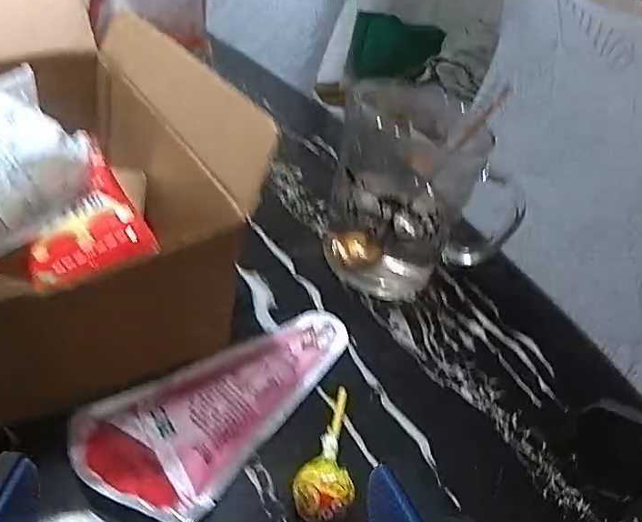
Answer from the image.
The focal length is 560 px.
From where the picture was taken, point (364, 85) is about 32.1 centimeters away.
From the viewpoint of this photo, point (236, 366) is 26.2 centimeters away.
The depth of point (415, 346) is 31.7 centimeters.
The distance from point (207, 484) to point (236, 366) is 6.4 centimeters.
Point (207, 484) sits 21.3 centimeters from the camera.
